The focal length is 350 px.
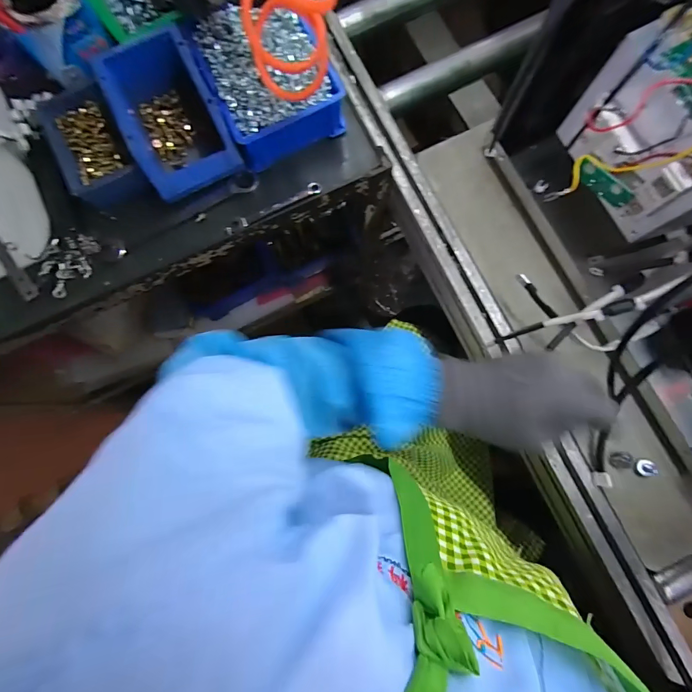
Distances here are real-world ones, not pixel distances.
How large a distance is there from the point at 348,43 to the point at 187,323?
2.139 ft

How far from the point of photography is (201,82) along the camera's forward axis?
42.2cm

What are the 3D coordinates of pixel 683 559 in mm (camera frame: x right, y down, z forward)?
(399, 252, 419)

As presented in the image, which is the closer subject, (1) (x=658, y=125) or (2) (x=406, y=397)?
(2) (x=406, y=397)

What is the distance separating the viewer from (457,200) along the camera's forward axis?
1.595 ft

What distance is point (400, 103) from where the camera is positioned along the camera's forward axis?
0.53 m

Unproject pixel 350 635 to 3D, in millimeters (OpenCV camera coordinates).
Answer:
(2, 105, 128)

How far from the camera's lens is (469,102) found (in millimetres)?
769

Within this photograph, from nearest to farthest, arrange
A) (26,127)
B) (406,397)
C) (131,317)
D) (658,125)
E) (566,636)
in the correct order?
(566,636) < (406,397) < (658,125) < (26,127) < (131,317)

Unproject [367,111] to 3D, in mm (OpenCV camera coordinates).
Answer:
(31, -336, 509)

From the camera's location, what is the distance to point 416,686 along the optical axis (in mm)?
133

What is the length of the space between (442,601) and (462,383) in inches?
6.26

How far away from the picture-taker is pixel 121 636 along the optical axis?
4.01 inches

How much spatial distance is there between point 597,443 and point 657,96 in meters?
0.35

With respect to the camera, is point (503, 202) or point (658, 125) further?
point (503, 202)

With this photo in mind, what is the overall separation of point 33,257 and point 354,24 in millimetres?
580

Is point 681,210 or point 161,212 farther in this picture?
point 161,212

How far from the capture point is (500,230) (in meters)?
0.48

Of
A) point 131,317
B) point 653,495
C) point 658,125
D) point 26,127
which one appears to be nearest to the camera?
point 658,125

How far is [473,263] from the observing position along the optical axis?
472mm

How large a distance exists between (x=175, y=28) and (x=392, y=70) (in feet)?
1.87

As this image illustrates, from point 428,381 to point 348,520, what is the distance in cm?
14.1

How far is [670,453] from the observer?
42.6 centimetres
